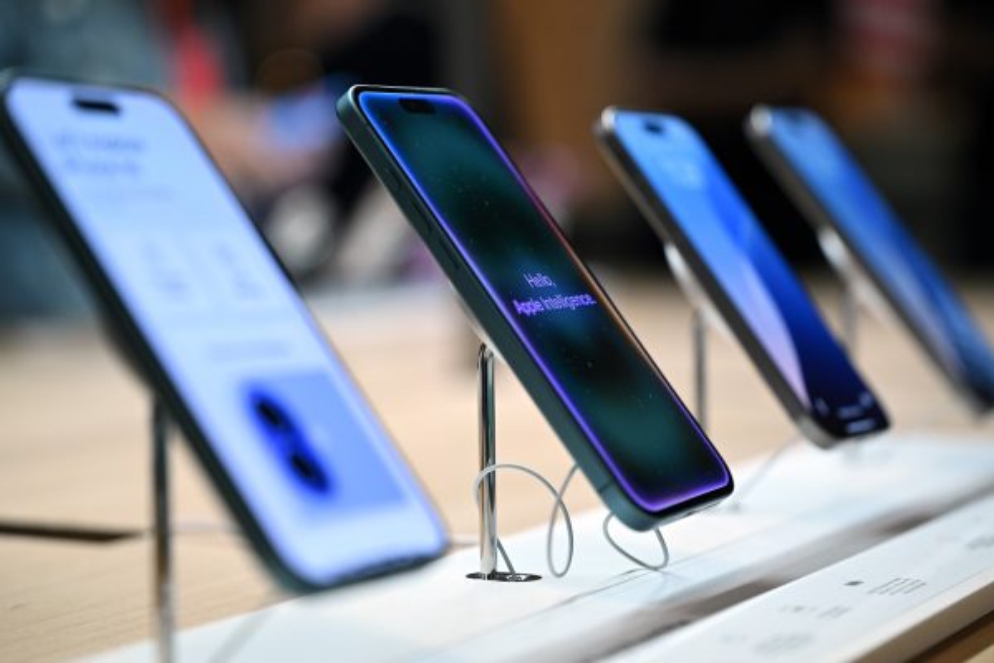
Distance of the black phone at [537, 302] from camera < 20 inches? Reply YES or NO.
NO.

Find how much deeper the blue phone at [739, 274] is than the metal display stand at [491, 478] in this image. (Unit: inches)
4.6 inches.

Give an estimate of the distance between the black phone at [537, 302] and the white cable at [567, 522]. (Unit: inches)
3.1 inches.

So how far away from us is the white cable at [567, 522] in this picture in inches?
30.3 inches.

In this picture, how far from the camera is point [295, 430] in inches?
25.7 inches.

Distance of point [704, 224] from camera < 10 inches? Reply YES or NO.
NO.

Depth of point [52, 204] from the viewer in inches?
25.4 inches.

